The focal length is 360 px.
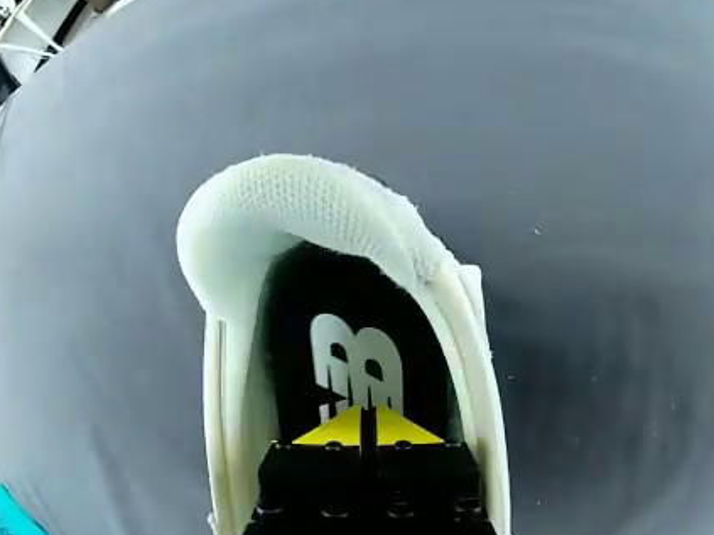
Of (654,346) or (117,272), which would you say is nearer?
(654,346)

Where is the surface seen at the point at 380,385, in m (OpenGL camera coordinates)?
(0.007, -0.037, -0.108)

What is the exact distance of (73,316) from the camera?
0.688 feet

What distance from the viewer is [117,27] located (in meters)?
0.286

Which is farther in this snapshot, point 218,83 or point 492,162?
point 218,83

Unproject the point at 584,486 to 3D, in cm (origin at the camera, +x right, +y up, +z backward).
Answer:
(11.1, -10.8, -12.4)

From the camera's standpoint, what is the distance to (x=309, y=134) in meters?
0.188

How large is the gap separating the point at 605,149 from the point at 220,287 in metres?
0.193

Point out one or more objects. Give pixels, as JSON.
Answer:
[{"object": "shoe", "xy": [324, 211]}, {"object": "dark insole", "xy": [292, 321]}]

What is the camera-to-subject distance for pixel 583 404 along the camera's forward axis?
13.3 centimetres

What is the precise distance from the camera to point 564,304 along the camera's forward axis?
0.144 meters

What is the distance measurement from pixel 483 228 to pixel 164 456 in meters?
0.223

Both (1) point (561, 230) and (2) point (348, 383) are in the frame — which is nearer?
(2) point (348, 383)

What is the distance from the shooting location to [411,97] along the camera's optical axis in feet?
0.587

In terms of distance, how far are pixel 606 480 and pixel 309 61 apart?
0.965 ft

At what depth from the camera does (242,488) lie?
8.3 cm

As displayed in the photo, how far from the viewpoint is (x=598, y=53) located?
0.160 metres

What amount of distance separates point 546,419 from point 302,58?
0.811 feet
